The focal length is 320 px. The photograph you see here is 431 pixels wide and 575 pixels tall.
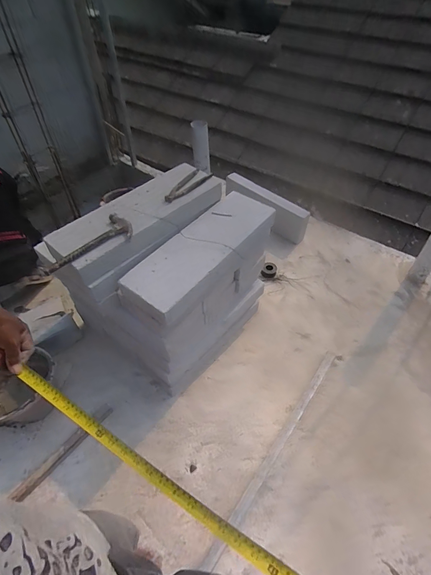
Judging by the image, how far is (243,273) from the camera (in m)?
1.25

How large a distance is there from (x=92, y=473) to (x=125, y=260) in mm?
799

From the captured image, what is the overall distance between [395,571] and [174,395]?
91.1 centimetres

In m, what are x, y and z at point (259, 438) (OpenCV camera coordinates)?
(0.168, 0.585, 1.248)

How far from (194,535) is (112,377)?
2.185 feet

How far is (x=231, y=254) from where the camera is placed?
106.3cm

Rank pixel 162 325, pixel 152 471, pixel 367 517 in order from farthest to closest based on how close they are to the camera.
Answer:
pixel 367 517, pixel 162 325, pixel 152 471

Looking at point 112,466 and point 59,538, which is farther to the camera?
point 112,466

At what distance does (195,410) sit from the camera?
1.31 meters

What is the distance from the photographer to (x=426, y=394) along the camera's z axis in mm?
1350

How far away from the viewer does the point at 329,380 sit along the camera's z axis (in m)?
1.38

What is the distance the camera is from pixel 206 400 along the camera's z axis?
1.33 metres

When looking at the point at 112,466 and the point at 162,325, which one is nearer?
the point at 162,325

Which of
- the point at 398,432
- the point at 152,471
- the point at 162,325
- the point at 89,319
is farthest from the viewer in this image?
the point at 89,319

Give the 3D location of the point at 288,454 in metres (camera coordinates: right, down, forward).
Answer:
(0.274, 0.627, 1.216)

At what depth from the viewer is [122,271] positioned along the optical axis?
3.328 feet

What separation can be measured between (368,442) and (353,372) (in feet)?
0.91

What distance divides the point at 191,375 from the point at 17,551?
44.38 inches

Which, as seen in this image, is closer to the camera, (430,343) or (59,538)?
(59,538)

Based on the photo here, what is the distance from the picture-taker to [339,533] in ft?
3.51

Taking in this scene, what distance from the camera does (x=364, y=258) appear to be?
180.2 cm

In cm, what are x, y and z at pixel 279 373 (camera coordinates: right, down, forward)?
(27.7, 37.6, 140.8)

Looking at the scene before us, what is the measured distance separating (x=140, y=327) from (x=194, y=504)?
0.76 m
